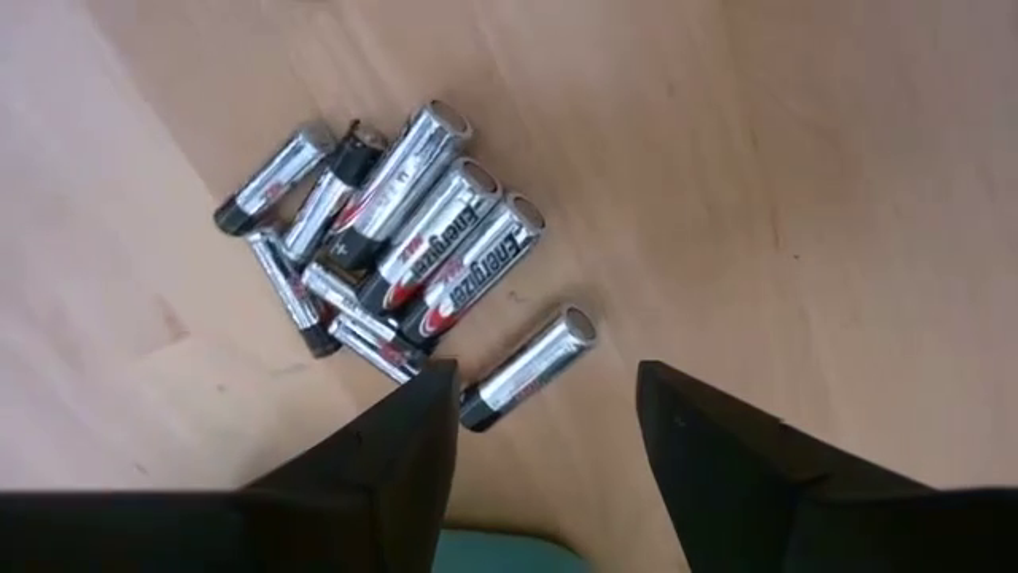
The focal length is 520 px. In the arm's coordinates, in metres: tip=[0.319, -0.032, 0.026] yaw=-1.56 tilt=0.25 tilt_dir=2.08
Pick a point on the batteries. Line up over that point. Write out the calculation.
Batteries: pixel (403, 241)
Where the gripper would land: (575, 322)
Error right in the image ≈ -0.044 m
Error up in the image ≈ 0.020 m
Image right, in the arm's axes = (cos(yaw), sin(yaw)) = (cos(-1.56), sin(-1.56)) = (0.011, -1.000)
Image up, in the arm's axes = (-sin(yaw), cos(yaw)) = (1.000, 0.011)
Move = error right * image right + error up * image up = -0.044 * (0.011, -1.000) + 0.020 * (1.000, 0.011) = (0.020, 0.044) m
Target = tip + move = (0.319, -0.032) + (0.020, 0.044) = (0.339, 0.012) m
Distance to move = sqrt(0.020^2 + 0.044^2) = 0.048 m
Lined up before moving (within 0.02 m)? 0.048 >= 0.02, so no
